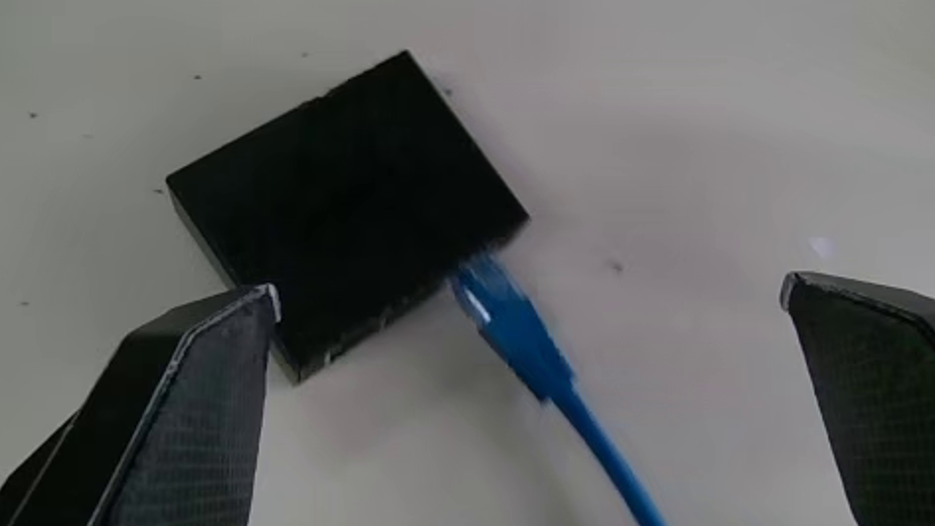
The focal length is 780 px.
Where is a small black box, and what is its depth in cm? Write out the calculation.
Location: (352, 200)
Edges: (232, 281), (460, 124)
Size in the image = √((460 − 232)² + (281 − 124)²) = 277 px
Real size ≈ 5.6 cm
Distance from the camera = focal length × real size / size in the image = 780 × 5.6 / 277 = 15.8 cm
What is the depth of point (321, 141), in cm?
15.6
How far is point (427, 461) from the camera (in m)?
0.153
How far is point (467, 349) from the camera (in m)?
0.163
